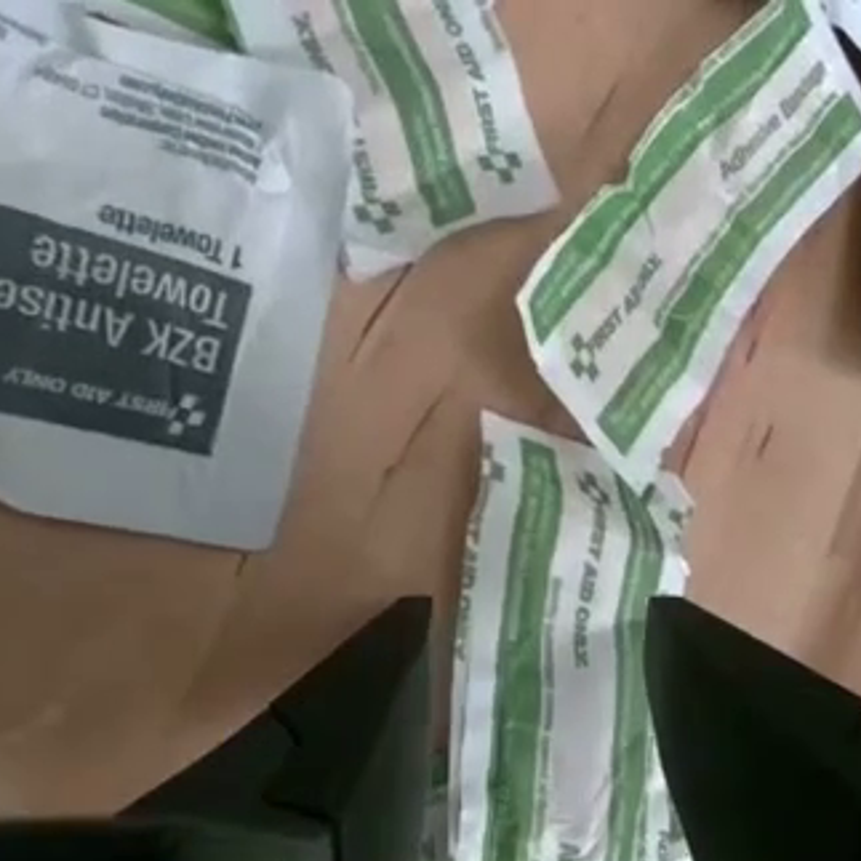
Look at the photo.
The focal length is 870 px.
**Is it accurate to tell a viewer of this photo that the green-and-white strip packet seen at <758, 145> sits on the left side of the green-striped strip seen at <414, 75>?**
No.

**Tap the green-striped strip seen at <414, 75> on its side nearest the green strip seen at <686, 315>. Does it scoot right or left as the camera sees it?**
Left.

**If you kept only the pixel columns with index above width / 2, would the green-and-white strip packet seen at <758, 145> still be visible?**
Yes.

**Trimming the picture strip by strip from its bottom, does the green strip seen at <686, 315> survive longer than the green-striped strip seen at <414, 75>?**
No.

